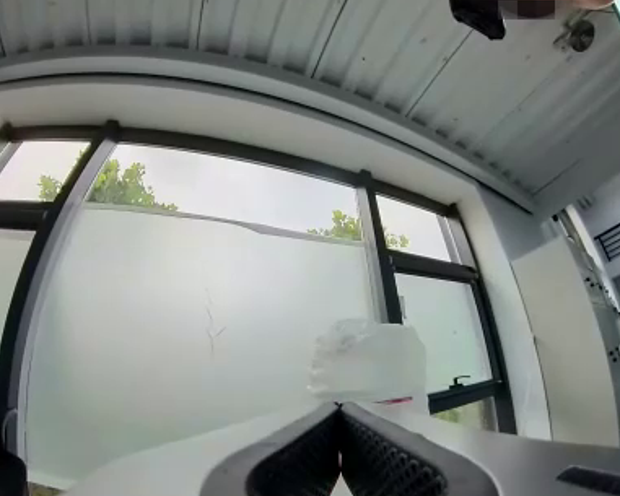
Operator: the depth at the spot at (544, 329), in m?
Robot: 1.04 metres
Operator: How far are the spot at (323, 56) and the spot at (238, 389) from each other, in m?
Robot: 1.78 metres
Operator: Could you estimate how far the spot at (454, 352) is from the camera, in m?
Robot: 1.21 metres
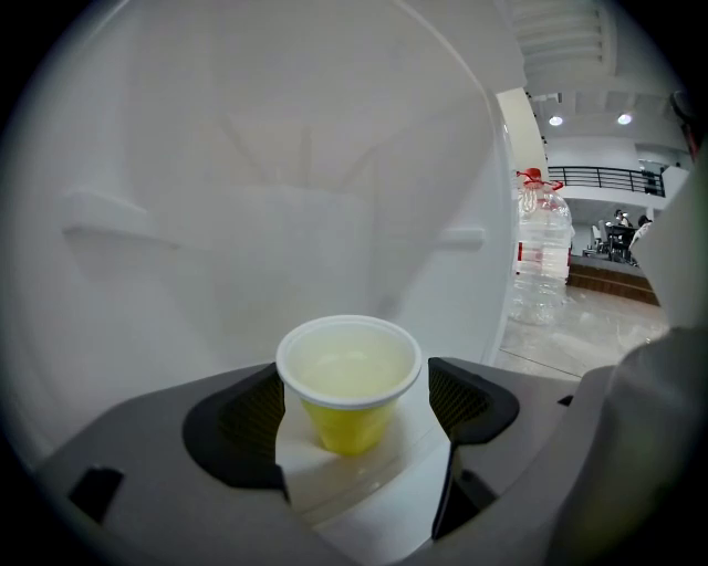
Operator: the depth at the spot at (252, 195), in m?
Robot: 0.14 metres
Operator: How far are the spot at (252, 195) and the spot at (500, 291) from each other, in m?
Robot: 0.25 metres
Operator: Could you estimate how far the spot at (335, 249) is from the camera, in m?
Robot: 0.19 metres
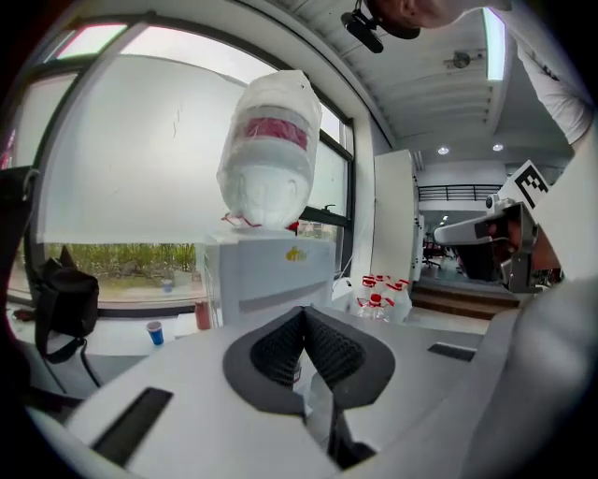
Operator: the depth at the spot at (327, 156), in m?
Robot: 1.30 metres
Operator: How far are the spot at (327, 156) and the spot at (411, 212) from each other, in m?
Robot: 1.00 metres
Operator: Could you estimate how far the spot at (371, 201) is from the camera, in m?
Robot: 1.46 metres
